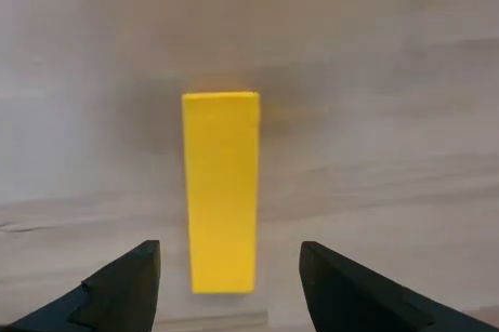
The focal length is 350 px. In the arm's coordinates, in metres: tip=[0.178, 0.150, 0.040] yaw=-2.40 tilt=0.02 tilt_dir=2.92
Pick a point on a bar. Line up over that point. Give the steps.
Bar: at (220, 189)
Spot straight below the gripper: (228, 210)
Gap right in the image ~ -0.004 m
Gap up in the image ~ 0.009 m
Image right, in the arm's axes = (cos(yaw), sin(yaw)) = (cos(-2.40), sin(-2.40)) = (-0.737, -0.675)
Image up, in the arm's axes = (-sin(yaw), cos(yaw)) = (0.675, -0.737)
Move = gap right * image right + gap up * image up = -0.004 * (-0.737, -0.675) + 0.009 * (0.675, -0.737) = (0.009, -0.004) m
Goal = tip + move = (0.178, 0.150) + (0.009, -0.004) = (0.187, 0.146) m
Distance to move = sqrt(0.009**2 + (-0.004)**2) = 0.010 m
Lined up already (within 0.02 m)? 0.010 < 0.02, so yes
